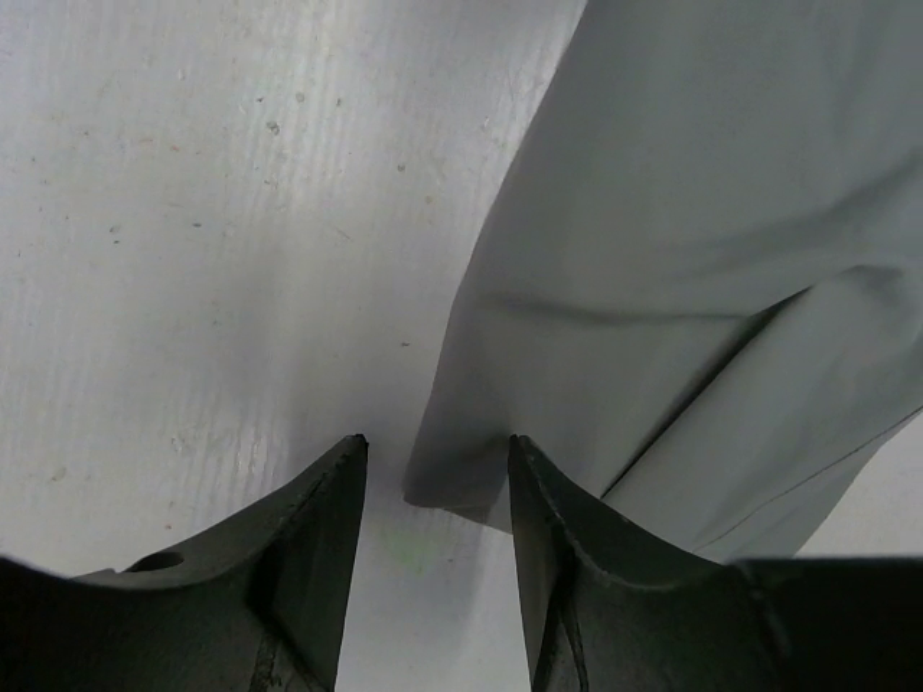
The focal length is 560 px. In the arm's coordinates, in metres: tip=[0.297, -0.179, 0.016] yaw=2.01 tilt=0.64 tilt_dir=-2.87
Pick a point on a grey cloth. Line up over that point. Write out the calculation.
Grey cloth: at (687, 309)
Where the gripper would land: (437, 433)
Offset right in the picture ≈ 0.071 m
Offset up in the picture ≈ 0.034 m
Picture right, in the arm's axes = (cos(yaw), sin(yaw)) = (cos(2.01), sin(2.01)) = (-0.425, 0.905)
Picture up, in the arm's axes = (-sin(yaw), cos(yaw)) = (-0.905, -0.425)
Move = offset right × picture right + offset up × picture up = 0.071 × (-0.425, 0.905) + 0.034 × (-0.905, -0.425) = (-0.061, 0.050) m
Goal = tip + move = (0.297, -0.179) + (-0.061, 0.050) = (0.236, -0.129) m
Distance to move = √((-0.061)² + 0.050²) = 0.079 m
Lined up already (within 0.02 m)? 0.079 ≥ 0.02, so no
